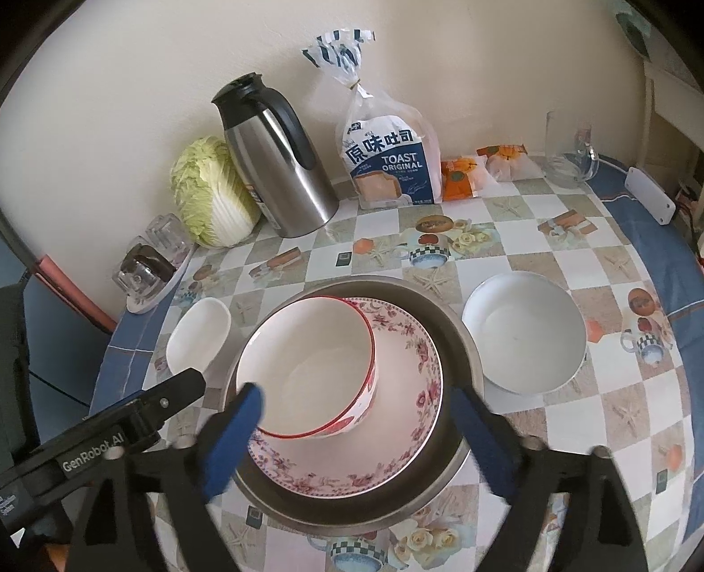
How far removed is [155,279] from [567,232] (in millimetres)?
774

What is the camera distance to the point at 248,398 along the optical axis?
9.2cm

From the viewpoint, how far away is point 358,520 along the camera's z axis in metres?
0.128

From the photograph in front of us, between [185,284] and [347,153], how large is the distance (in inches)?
15.93

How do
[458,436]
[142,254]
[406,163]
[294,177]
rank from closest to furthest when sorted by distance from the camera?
[458,436]
[406,163]
[294,177]
[142,254]

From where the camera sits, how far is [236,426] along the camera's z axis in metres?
0.079

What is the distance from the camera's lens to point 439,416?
6.50 inches

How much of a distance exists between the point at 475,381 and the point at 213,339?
0.346 m

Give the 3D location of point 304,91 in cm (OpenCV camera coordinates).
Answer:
(-8.4, -34.8, 39.3)

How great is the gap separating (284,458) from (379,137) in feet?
1.229

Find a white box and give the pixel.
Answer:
(649, 194)

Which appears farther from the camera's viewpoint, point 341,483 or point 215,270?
point 215,270

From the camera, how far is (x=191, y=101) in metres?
0.390

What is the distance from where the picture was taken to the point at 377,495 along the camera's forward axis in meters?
0.141

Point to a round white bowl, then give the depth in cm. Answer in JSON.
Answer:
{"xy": [524, 330], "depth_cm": 21.8}

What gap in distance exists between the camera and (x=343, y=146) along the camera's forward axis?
342 mm

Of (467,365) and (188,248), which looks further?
(188,248)

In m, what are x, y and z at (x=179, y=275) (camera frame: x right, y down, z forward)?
(-0.379, -0.031, 0.515)

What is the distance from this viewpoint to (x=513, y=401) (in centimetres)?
20.1
